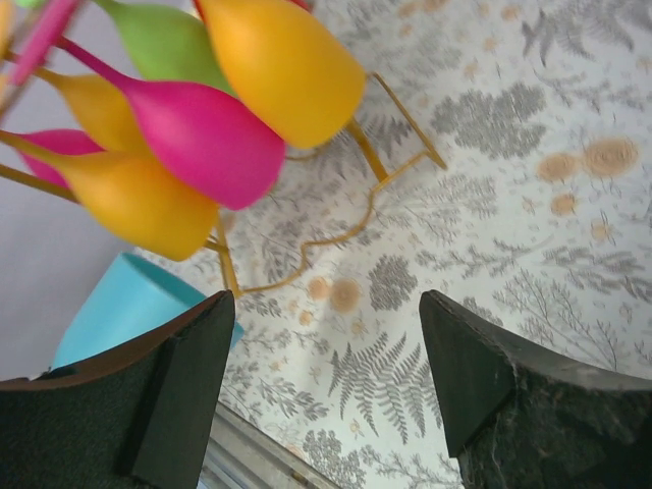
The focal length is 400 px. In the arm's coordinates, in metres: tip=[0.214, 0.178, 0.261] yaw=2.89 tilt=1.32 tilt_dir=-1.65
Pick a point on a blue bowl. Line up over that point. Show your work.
Blue bowl: at (137, 295)
Where the gripper would land: (498, 365)
Error right in the picture ≈ -0.107 m
Error up in the picture ≈ 0.015 m
Picture right, in the arm's axes = (cos(yaw), sin(yaw)) = (cos(2.89), sin(2.89)) = (-0.969, 0.249)
Picture up, in the arm's axes = (-sin(yaw), cos(yaw)) = (-0.249, -0.969)
Move = error right × picture right + error up × picture up = -0.107 × (-0.969, 0.249) + 0.015 × (-0.249, -0.969) = (0.100, -0.041) m
New position = tip + move = (0.214, 0.178) + (0.100, -0.041) = (0.314, 0.137) m
Length of the move = √(0.100² + (-0.041)²) = 0.108 m
Lined up to begin with (within 0.02 m)? 0.108 ≥ 0.02, so no
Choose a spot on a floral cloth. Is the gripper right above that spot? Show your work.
Floral cloth: at (528, 92)
Where the gripper would land: (498, 365)
Error right in the picture ≈ 0.072 m
Error up in the picture ≈ 0.268 m
Picture right, in the arm's axes = (cos(yaw), sin(yaw)) = (cos(2.89), sin(2.89)) = (-0.969, 0.249)
Picture up, in the arm's axes = (-sin(yaw), cos(yaw)) = (-0.249, -0.969)
Move = error right × picture right + error up × picture up = 0.072 × (-0.969, 0.249) + 0.268 × (-0.249, -0.969) = (-0.137, -0.242) m
New position = tip + move = (0.214, 0.178) + (-0.137, -0.242) = (0.077, -0.064) m
Length of the move = √((-0.137)² + (-0.242)²) = 0.278 m
Lined up (within 0.02 m)? 0.278 ≥ 0.02, so no
